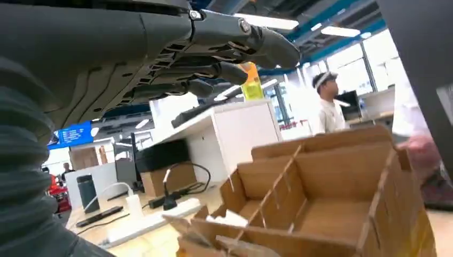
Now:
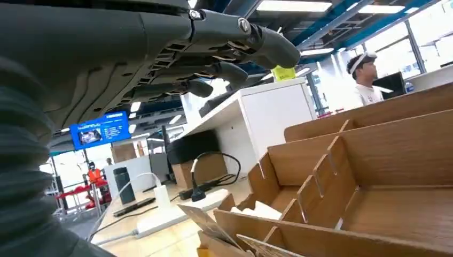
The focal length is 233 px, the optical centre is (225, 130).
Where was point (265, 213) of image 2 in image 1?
[234, 220]
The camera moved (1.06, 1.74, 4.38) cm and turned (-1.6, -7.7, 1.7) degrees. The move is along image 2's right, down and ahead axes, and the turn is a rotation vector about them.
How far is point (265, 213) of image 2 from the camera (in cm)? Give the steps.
In image 1: (234, 220)
Lens distortion: small
With the camera's turn undone = (234, 220) rotated by (1.6, 7.7, -1.7) degrees = (268, 213)
Shift in x = 268 - 265 = 3 px, too small to triangulate
Depth by eye ≈ 21.4 cm
